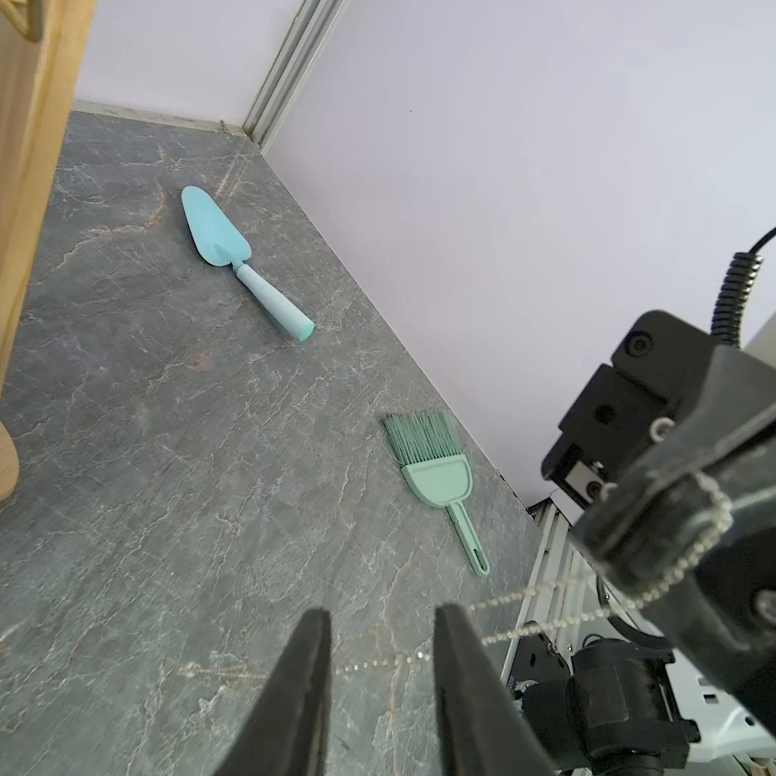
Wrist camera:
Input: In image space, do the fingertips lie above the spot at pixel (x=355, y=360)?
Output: No.
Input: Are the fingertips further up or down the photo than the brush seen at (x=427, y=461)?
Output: Down.
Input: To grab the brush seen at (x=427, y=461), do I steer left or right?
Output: Right.
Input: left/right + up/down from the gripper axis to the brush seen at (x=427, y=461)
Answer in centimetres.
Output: Right by 6.3 centimetres; down by 23.5 centimetres.
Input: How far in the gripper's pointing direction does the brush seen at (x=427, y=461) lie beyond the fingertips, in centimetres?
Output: 37.1 centimetres.
